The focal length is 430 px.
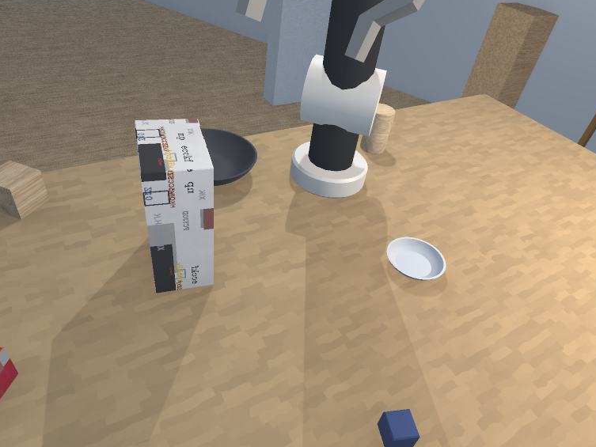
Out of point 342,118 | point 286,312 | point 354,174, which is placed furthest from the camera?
point 354,174

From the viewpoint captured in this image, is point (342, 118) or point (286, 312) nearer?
point (286, 312)

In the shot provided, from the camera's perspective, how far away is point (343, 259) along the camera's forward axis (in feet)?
1.848

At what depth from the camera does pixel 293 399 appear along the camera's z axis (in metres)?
0.409

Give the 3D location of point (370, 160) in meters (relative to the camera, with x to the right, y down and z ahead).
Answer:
(0.127, -0.111, 0.764)

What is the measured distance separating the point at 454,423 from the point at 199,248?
12.11 inches

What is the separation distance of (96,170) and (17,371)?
0.328 metres

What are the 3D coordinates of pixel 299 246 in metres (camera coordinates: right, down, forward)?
(0.002, 0.030, 0.572)

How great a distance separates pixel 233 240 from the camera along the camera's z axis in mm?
564

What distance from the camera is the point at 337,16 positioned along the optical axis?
52.1cm

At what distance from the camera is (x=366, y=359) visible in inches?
17.81

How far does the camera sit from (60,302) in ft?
1.506

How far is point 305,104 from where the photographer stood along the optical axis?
1.944 feet

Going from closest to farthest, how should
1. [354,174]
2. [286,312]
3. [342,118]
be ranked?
[286,312] → [342,118] → [354,174]

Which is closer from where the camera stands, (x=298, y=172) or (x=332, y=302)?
(x=332, y=302)

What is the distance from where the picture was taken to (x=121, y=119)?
2517 mm

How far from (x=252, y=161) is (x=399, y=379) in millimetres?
382

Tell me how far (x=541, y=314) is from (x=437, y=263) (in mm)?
139

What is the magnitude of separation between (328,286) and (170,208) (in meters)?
0.213

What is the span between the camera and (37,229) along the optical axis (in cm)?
53.6

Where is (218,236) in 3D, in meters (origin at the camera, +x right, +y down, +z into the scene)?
(-0.105, 0.018, 0.566)

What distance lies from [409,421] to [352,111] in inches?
15.06
